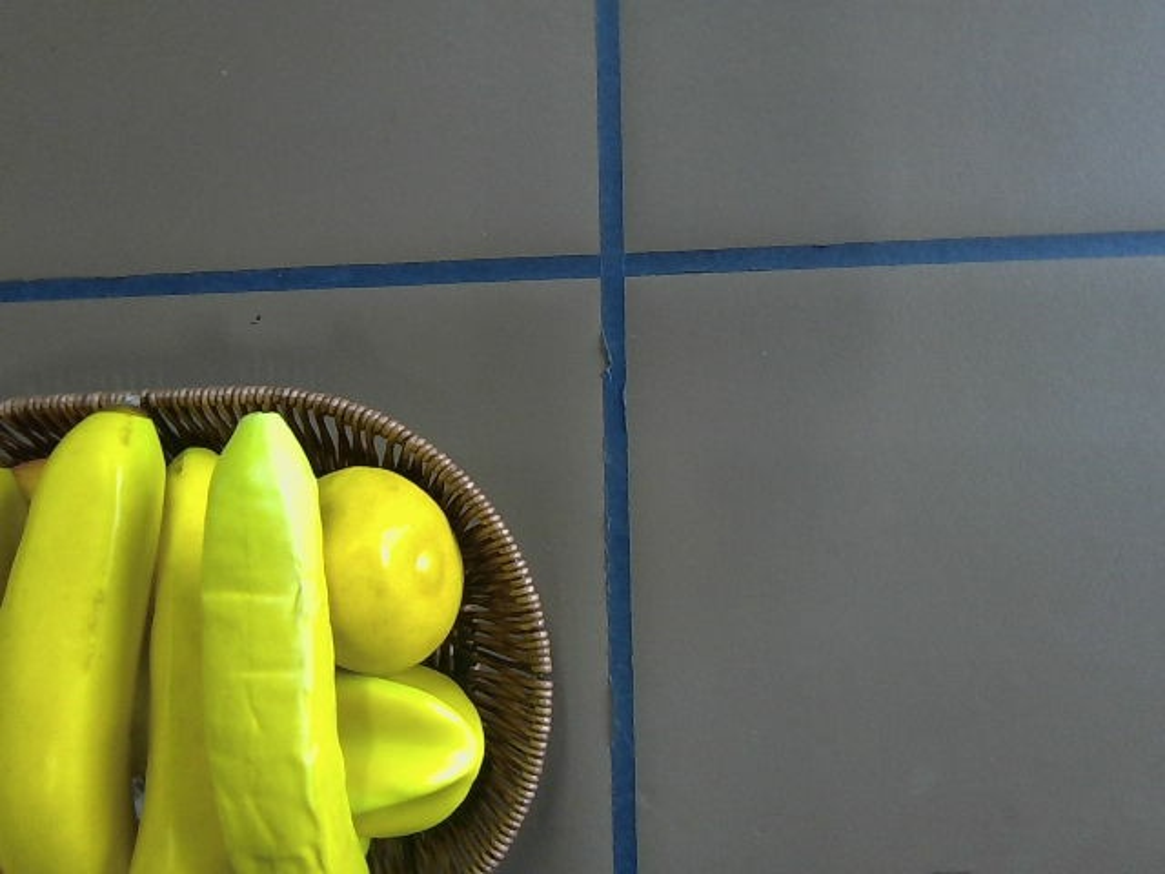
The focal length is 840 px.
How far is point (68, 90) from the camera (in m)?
0.384
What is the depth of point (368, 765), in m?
0.299
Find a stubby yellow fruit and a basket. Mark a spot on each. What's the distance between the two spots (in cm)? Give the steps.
Stubby yellow fruit: at (394, 572), depth ≈ 29.7 cm
Basket: at (496, 654), depth ≈ 34.7 cm
Offset in the image plane ≈ 5.2 cm
Depth offset = 34.7 - 29.7 = 5.0 cm
Distance = √(offset in the image plane² + depth offset²) = √(5.2² + 5.0²) = 7.2 cm
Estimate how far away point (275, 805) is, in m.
0.253
